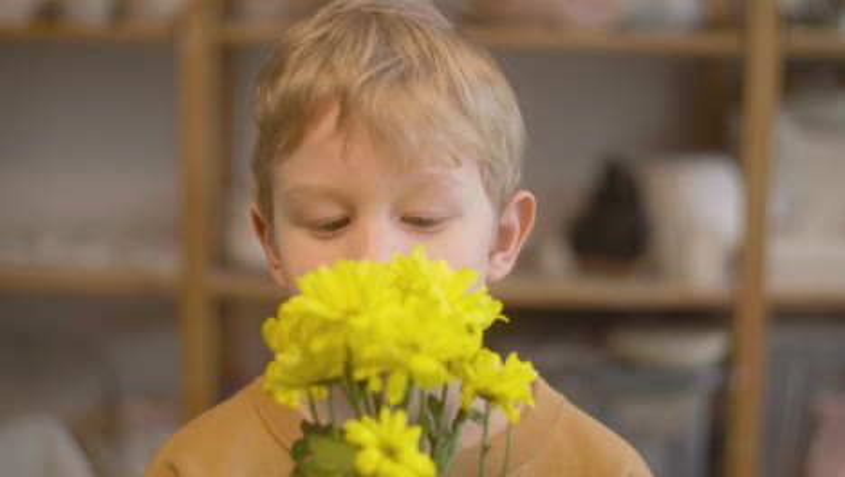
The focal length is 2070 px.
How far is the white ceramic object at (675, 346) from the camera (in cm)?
244.7
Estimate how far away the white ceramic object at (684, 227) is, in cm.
240.4
